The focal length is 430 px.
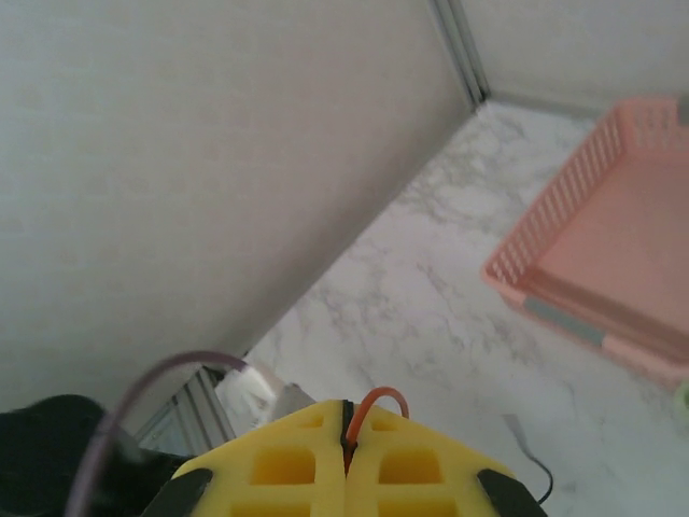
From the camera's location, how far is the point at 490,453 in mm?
443

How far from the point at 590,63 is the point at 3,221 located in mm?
794

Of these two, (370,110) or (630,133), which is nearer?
(630,133)

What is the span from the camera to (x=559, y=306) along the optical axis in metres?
0.488

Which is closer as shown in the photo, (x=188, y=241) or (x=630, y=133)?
(x=630, y=133)

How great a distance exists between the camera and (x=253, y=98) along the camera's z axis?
0.604 meters

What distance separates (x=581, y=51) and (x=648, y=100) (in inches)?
5.94

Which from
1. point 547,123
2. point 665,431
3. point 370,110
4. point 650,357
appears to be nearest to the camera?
point 650,357

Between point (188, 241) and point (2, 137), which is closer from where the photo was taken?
point (2, 137)

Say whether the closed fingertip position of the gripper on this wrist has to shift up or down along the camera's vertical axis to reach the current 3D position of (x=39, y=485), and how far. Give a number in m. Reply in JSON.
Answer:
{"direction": "down", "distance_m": 0.069}

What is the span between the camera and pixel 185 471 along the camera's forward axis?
6.4cm

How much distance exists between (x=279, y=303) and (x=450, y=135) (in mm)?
442

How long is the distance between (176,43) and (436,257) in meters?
0.447

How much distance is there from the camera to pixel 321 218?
761 mm

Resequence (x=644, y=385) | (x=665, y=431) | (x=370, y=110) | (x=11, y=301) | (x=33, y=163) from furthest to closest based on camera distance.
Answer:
(x=370, y=110)
(x=11, y=301)
(x=33, y=163)
(x=644, y=385)
(x=665, y=431)

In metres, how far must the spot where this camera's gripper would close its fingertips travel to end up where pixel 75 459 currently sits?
0.184

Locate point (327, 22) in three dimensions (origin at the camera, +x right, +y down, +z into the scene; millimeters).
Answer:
(-25, -350, 617)

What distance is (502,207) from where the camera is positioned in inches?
24.25

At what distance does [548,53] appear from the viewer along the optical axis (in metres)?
0.633

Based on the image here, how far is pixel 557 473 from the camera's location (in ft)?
1.321

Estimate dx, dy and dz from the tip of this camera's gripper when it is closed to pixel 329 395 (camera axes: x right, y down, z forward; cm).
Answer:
(-2.1, 15.0, 49.4)

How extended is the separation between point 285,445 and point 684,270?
1.695 feet

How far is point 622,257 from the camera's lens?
479 millimetres

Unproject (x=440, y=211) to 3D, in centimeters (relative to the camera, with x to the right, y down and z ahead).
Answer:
(15.3, -8.0, 67.4)

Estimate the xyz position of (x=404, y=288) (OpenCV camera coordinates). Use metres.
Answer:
(0.088, 0.039, 0.626)

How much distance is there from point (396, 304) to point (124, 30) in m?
0.484

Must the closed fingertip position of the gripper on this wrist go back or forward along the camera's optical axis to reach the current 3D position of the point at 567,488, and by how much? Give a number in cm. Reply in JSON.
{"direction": "forward", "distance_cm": 29.9}
